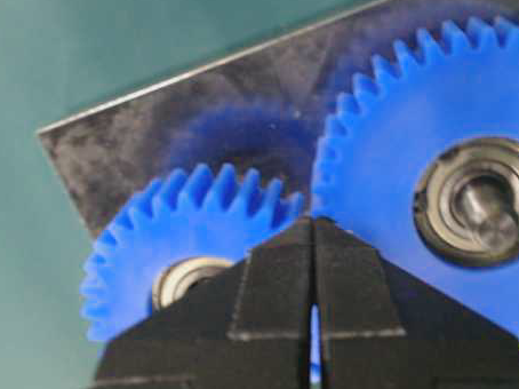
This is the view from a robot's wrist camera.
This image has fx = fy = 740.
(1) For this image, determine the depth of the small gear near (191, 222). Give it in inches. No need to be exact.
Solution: Approx. 7 in.
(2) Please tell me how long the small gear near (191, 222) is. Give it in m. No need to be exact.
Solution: Approx. 0.05 m.
